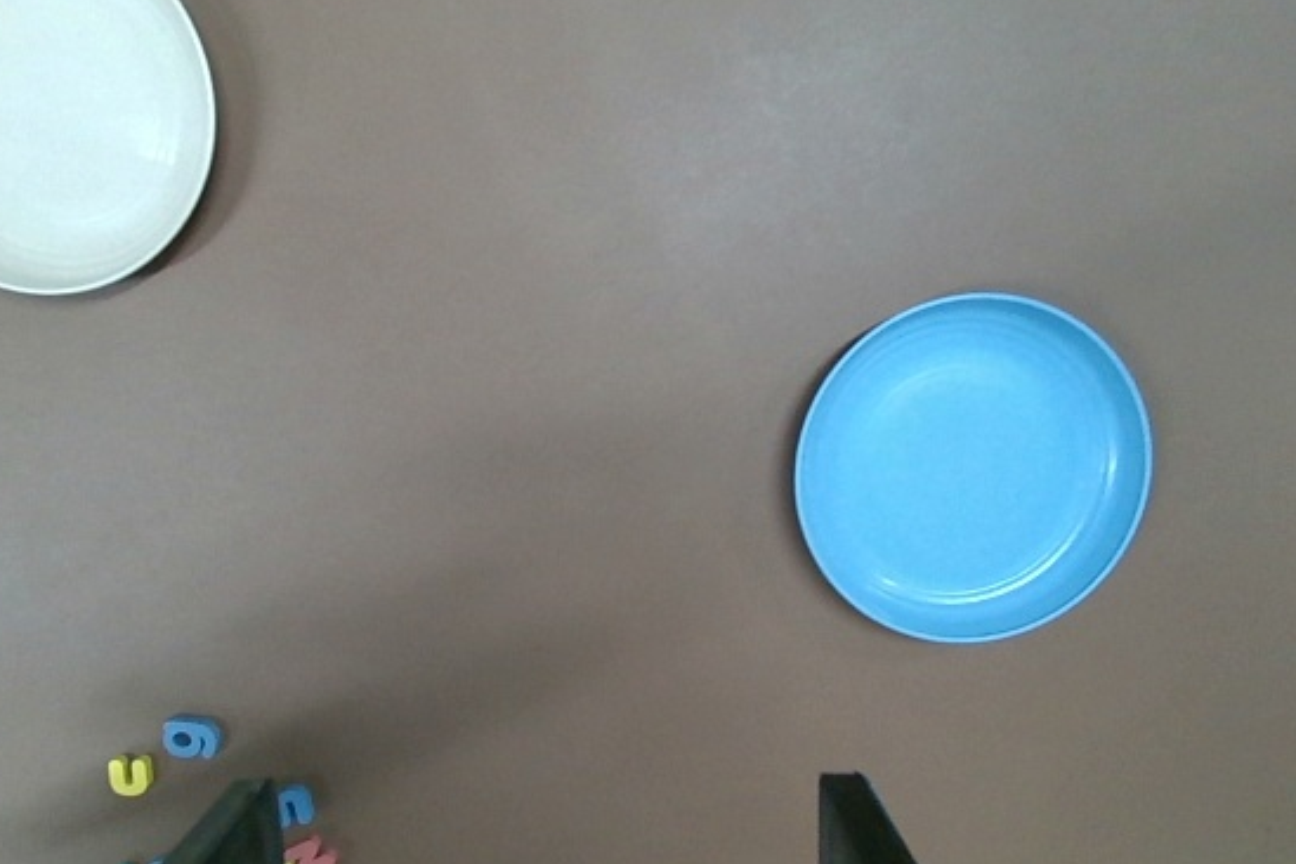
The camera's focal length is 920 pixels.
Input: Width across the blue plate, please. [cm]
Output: 19.6 cm
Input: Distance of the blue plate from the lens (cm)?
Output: 52.3 cm
